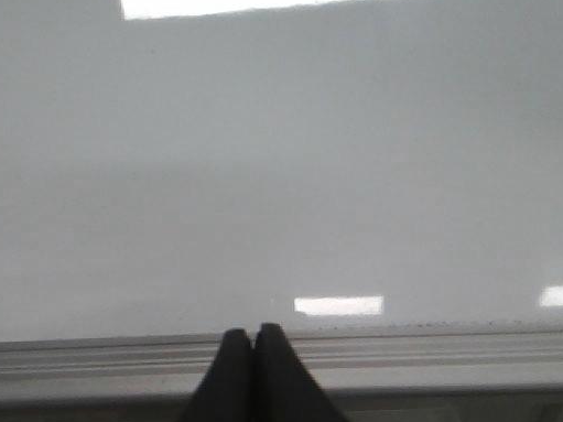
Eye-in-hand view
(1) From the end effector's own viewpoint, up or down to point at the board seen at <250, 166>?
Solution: up
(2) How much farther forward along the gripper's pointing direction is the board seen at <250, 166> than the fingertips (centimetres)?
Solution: 8.3
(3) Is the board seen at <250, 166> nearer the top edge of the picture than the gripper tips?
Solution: yes
